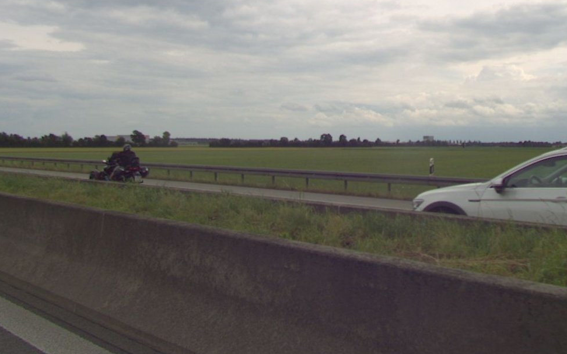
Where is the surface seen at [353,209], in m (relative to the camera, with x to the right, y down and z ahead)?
(1.86, 0.83, 15.29)

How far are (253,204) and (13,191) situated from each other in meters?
8.49

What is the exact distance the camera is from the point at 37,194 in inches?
330

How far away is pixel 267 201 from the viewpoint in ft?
58.6

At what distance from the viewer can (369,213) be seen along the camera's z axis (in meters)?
14.1

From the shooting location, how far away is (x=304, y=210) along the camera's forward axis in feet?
48.4

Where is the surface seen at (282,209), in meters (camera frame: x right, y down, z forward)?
(0.01, 0.79, 15.24)

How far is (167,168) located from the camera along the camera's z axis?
20197 millimetres

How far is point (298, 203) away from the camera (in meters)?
17.1

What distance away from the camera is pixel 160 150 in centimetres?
2041

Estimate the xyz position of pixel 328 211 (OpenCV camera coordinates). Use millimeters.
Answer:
(1166, 840, 14809)

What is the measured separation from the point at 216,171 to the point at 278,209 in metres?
11.8

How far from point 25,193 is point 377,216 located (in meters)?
7.69

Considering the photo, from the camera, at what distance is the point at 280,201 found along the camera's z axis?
17872 millimetres

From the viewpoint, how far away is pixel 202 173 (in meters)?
27.1
